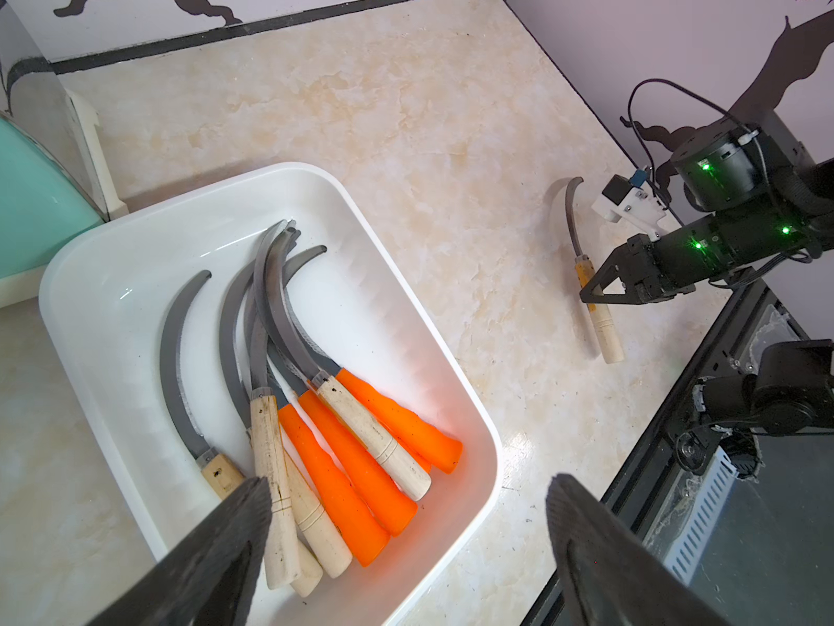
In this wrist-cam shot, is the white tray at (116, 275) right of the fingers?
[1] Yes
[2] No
2
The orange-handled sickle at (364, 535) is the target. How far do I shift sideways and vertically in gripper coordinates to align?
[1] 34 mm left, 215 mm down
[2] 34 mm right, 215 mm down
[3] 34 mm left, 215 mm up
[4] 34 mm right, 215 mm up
1
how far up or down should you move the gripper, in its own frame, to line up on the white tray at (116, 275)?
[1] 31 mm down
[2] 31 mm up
1
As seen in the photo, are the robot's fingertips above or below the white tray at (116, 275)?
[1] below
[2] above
1
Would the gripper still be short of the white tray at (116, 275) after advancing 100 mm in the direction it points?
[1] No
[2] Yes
2
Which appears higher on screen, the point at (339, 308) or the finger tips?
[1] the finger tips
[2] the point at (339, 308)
2
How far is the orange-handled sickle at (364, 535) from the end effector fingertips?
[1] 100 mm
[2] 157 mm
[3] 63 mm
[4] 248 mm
4
